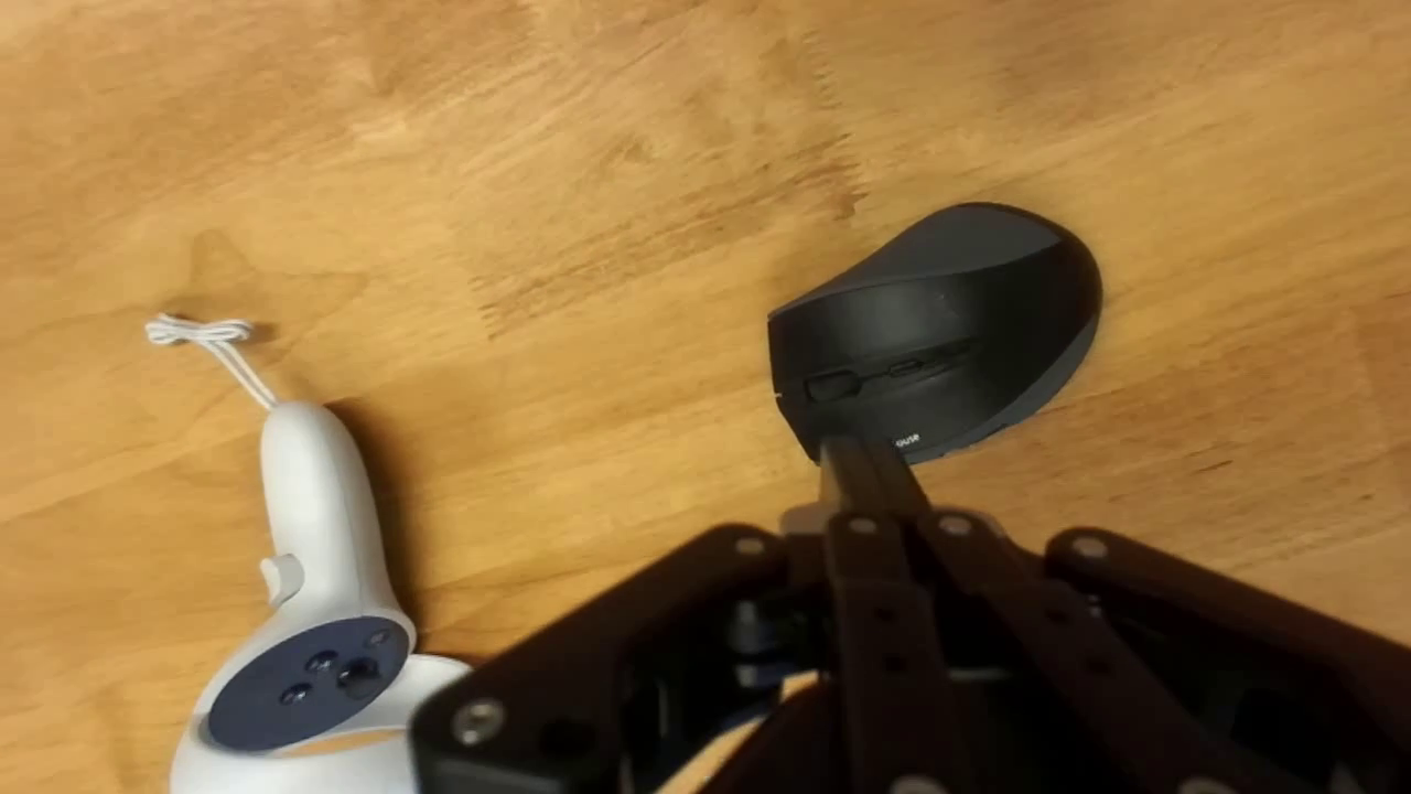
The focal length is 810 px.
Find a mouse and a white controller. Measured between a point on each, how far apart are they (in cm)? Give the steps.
Mouse: pixel (928, 349), depth: about 23.1 cm
White controller: pixel (325, 679), depth: about 28.2 cm
Difference across the image: about 22.6 cm
Depth difference = 28.2 - 23.1 = 5.1 cm
Total distance = sqrt(difference across the image^2 + depth difference^2) = sqrt(22.6^2 + 5.1^2) = 23.2 cm
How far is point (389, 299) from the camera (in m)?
0.282
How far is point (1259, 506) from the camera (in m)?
0.263
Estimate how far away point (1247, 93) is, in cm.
23.8
